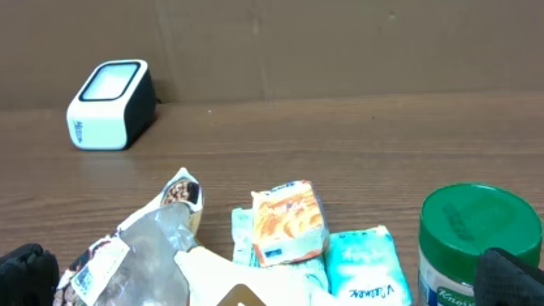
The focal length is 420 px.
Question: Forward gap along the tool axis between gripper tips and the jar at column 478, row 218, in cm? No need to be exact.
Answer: 12 centimeters

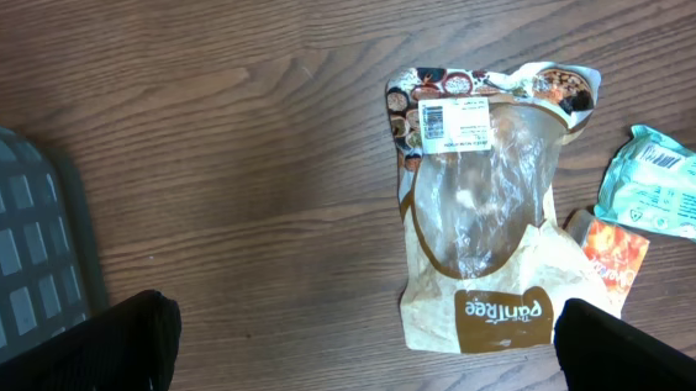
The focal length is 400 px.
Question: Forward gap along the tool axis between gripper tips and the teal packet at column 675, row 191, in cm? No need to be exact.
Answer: 19 centimeters

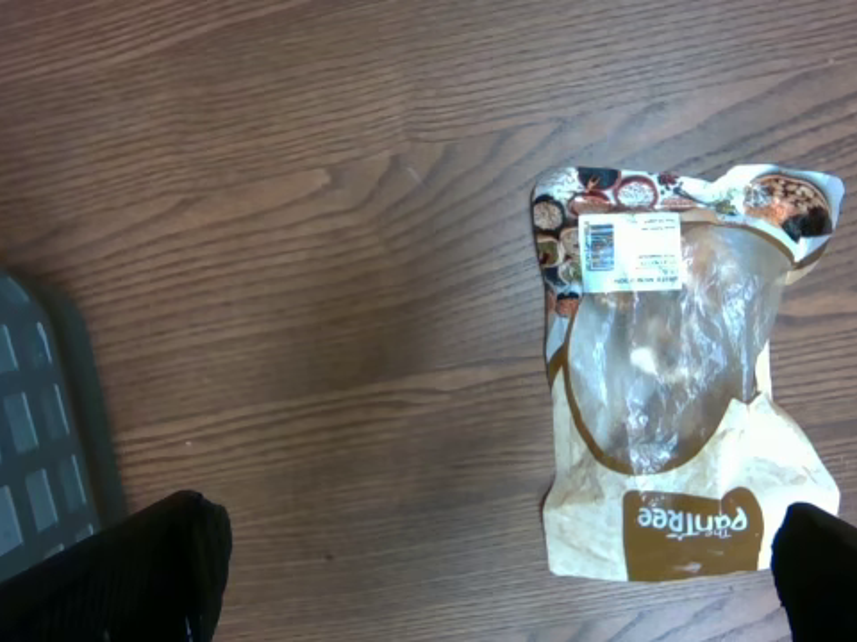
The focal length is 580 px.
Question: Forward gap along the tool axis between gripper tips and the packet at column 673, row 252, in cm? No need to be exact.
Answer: 19 centimeters

